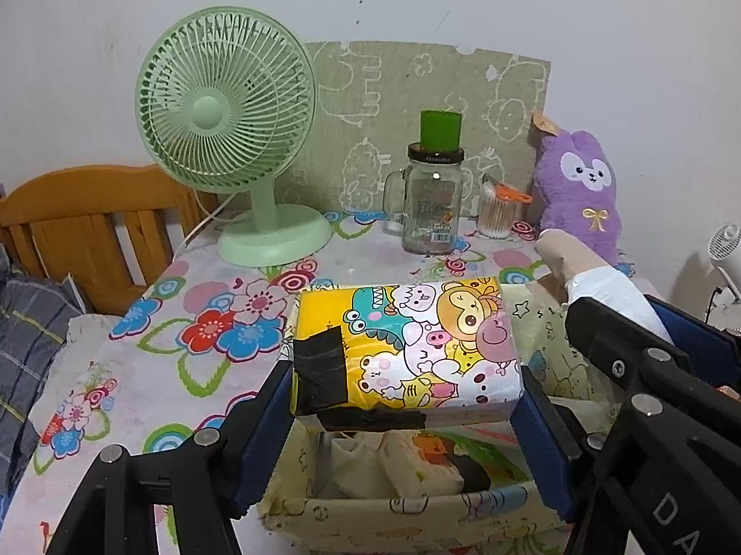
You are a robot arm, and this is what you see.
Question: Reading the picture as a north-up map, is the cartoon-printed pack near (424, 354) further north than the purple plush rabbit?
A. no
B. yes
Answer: A. no

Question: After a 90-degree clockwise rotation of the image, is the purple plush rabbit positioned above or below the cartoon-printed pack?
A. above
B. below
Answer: B. below

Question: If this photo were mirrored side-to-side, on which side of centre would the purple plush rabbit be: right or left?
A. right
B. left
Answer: B. left

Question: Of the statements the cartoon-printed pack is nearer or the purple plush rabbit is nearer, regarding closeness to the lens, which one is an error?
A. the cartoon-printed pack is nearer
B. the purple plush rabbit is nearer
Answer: B. the purple plush rabbit is nearer

